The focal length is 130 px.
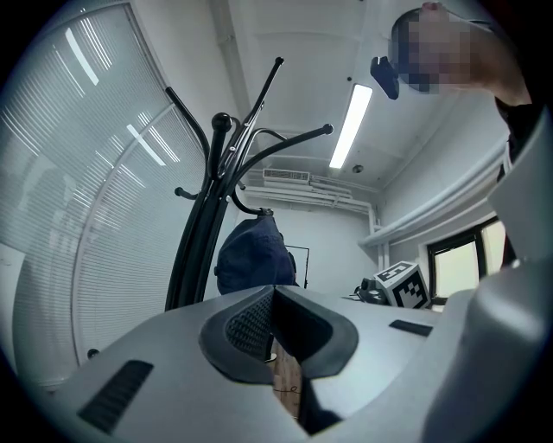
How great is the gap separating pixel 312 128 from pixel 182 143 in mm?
1844

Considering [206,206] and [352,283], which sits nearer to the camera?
[206,206]

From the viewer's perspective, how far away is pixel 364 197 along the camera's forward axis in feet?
8.32

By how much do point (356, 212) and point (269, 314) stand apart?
124.00 inches

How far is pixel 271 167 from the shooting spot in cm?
271.7

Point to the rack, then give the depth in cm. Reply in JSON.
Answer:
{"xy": [203, 234], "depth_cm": 16.8}

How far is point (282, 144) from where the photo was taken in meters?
0.21

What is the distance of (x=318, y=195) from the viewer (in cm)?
247.5

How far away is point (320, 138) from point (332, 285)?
8.526 feet

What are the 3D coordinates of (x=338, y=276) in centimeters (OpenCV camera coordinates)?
(117.1, 103.3, 220.1)

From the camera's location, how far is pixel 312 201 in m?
2.55

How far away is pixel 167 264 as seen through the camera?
3.407 feet

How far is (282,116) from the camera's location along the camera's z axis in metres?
1.72

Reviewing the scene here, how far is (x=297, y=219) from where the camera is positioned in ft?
8.74

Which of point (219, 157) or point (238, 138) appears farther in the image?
point (238, 138)

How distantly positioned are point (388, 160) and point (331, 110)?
4.568 ft

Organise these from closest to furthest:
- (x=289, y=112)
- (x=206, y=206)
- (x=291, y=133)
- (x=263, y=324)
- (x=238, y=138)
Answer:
(x=263, y=324)
(x=206, y=206)
(x=238, y=138)
(x=289, y=112)
(x=291, y=133)

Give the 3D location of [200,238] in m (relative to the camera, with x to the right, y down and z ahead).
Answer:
(-0.104, 0.024, 0.165)

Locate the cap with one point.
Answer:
(255,260)
